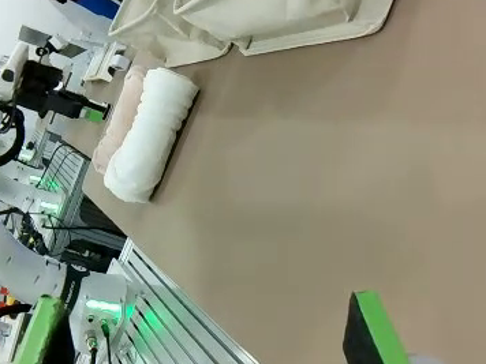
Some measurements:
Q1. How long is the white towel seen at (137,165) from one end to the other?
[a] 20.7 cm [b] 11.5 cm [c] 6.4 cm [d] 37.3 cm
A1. [a] 20.7 cm

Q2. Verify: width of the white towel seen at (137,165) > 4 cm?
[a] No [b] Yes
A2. [b] Yes

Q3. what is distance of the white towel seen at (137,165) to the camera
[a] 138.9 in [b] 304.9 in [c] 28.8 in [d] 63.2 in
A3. [c] 28.8 in

